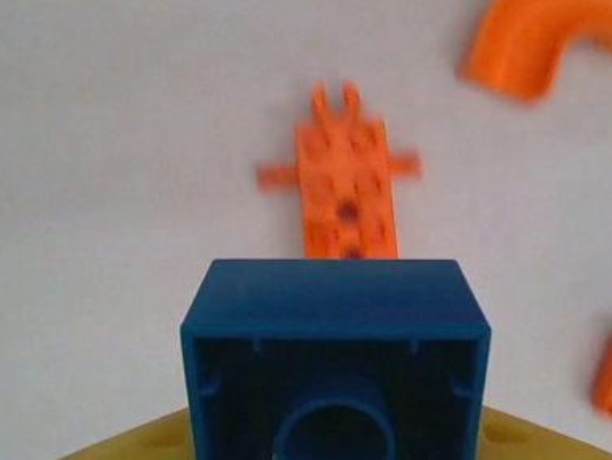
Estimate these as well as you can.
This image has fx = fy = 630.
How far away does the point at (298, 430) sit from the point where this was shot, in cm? 7.5 cm
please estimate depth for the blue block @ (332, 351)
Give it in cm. 7.4 cm
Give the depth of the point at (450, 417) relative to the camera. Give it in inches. 2.7 in
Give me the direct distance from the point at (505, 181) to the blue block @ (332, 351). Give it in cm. 18.2 cm
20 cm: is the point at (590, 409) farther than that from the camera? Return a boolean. True
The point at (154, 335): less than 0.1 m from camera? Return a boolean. False
